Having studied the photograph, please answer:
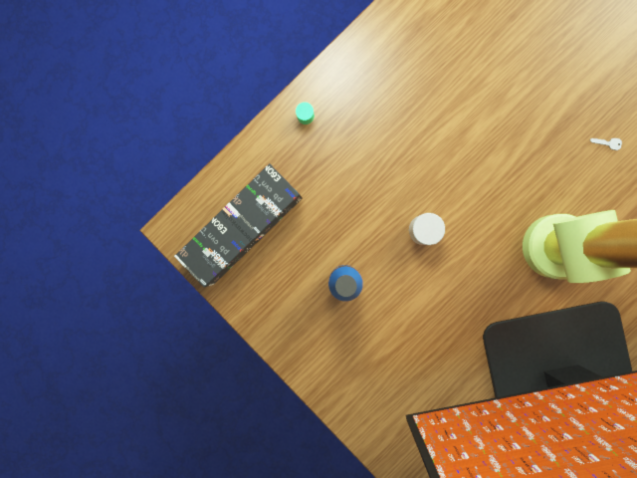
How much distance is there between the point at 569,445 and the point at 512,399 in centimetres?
16.1

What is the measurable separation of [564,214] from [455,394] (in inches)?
13.21

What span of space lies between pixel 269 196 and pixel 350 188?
144 mm

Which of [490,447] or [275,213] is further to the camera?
[275,213]

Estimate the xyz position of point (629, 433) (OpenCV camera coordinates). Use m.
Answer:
(0.324, 0.203, 0.526)

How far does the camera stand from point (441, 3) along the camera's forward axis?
83.4cm

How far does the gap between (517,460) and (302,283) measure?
0.421 meters

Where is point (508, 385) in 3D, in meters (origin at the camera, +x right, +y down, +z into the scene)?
(0.304, 0.236, 0.810)

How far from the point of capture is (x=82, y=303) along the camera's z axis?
1.553 meters

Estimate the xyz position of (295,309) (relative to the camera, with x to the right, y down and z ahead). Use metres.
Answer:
(-0.039, 0.116, 0.835)

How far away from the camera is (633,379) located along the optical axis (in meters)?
0.670

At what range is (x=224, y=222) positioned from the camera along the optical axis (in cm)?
77.4

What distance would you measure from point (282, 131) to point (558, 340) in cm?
56.1

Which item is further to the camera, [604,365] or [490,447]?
[604,365]

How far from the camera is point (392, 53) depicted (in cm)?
83.6

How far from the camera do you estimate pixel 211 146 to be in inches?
60.88

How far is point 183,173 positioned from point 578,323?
1161mm

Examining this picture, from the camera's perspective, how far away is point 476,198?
32.55 inches

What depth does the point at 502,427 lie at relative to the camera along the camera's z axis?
60.4cm

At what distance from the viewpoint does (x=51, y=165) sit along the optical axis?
1.564 m

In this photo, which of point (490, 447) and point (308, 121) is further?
point (308, 121)
